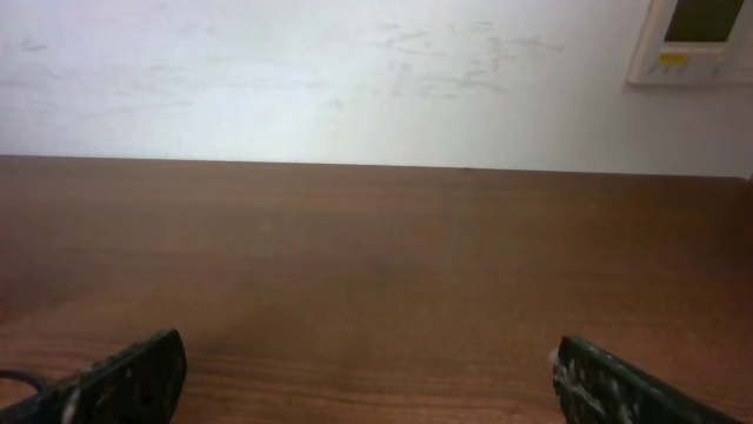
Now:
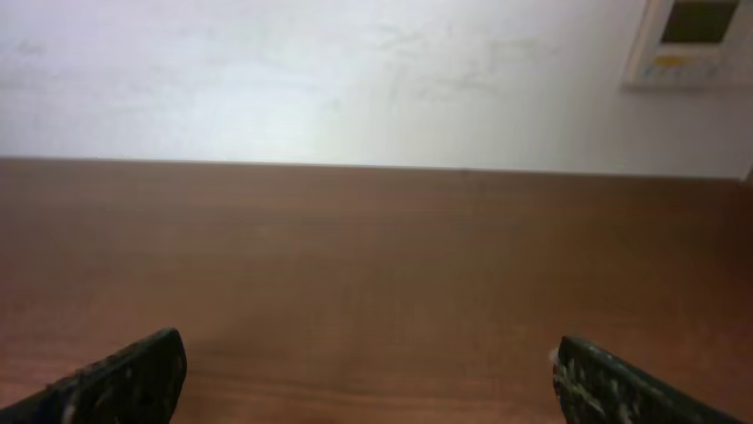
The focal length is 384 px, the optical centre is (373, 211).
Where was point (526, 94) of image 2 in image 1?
[529, 93]
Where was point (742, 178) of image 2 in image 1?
[747, 177]
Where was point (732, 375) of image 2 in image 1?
[735, 375]
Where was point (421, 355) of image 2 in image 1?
[422, 353]
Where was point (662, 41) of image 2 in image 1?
[666, 40]
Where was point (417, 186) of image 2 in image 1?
[418, 185]
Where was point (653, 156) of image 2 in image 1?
[656, 155]
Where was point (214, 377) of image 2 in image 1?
[215, 374]
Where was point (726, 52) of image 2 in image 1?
[730, 51]
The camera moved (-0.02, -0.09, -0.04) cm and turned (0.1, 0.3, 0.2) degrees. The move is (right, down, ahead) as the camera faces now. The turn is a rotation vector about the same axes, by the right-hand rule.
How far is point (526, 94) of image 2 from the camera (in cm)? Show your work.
Match in image 1: (529, 93)
Lens distortion: small
With the camera's turn undone = (529, 93) rotated by (-0.1, -0.3, -0.2) degrees = (526, 93)
Parallax in y = 93 - 94 = -1 px, too small to triangulate
Depth: about 56.3 cm
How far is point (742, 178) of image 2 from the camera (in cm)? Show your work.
Match in image 1: (747, 177)
Lens distortion: small
With the camera's turn undone = (747, 177) rotated by (-0.1, -0.3, -0.2) degrees = (743, 177)
Parallax in x = 743 - 742 = 1 px, too small to triangulate
Depth: about 60.9 cm
